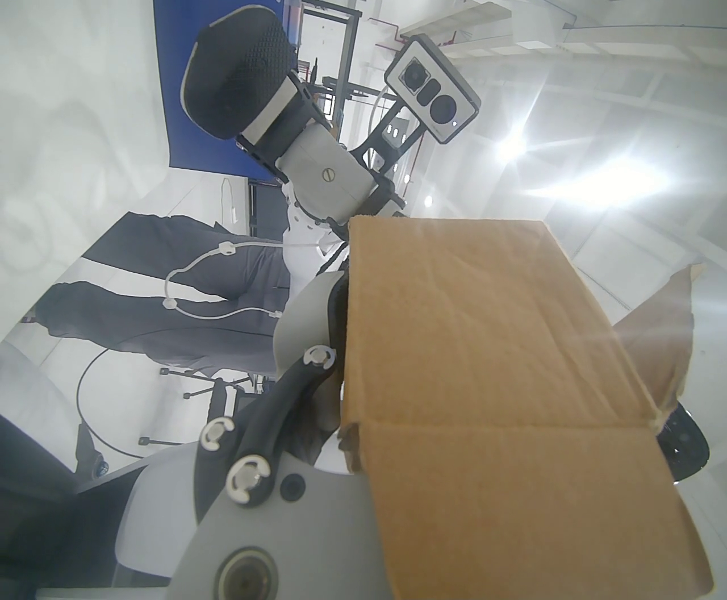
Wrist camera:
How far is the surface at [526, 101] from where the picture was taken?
4.533m.

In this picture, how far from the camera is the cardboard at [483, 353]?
0.072m.

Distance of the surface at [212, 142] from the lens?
0.508m.

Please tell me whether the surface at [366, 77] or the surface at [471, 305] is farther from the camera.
The surface at [366, 77].

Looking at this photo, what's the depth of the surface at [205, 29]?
0.099m.

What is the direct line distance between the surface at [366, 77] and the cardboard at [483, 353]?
7.286m.

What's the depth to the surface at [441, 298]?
0.083m.

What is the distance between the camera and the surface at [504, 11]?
4.175m.

